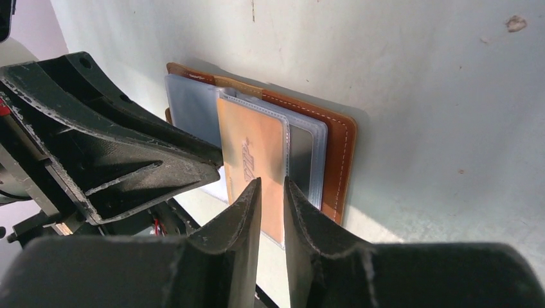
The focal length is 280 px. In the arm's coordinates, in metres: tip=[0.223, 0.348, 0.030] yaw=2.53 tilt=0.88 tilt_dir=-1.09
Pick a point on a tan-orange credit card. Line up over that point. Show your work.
Tan-orange credit card: pixel (252, 131)
Going straight down, the gripper lands at: (295, 171)
Offset right in the image ≈ -0.024 m
Offset up in the image ≈ 0.021 m
Image right, in the arm's axes = (cos(yaw), sin(yaw)) = (cos(2.53), sin(2.53)) = (-0.819, 0.574)
Image up, in the arm's axes = (-sin(yaw), cos(yaw)) = (-0.574, -0.819)
Move = offset right × image right + offset up × image up = -0.024 × (-0.819, 0.574) + 0.021 × (-0.574, -0.819) = (0.008, -0.031) m
New position = tip + move = (0.223, 0.348) + (0.008, -0.031) = (0.231, 0.317) m
Length of the move = √(0.008² + (-0.031)²) = 0.032 m
Already lined up (within 0.02 m)? 0.032 ≥ 0.02, so no
